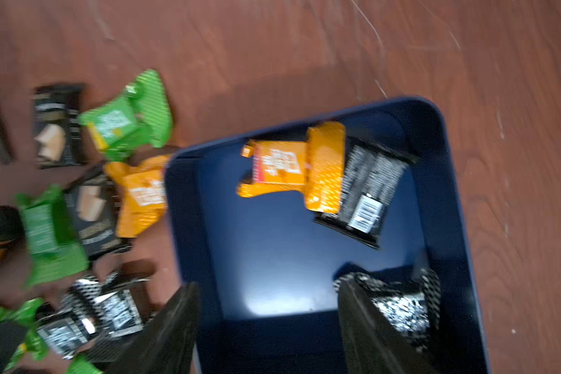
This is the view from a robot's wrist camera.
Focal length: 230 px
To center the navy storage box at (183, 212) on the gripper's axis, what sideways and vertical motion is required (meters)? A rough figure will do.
0.07 meters to the left; 0.03 meters down

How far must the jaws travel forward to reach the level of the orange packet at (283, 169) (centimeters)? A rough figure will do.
about 10 centimeters

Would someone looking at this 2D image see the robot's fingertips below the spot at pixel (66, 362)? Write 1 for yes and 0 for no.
0

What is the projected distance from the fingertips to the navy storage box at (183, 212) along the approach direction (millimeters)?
about 90 millimeters

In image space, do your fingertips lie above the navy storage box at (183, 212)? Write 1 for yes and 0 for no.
0

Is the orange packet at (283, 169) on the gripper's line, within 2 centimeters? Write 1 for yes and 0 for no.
1

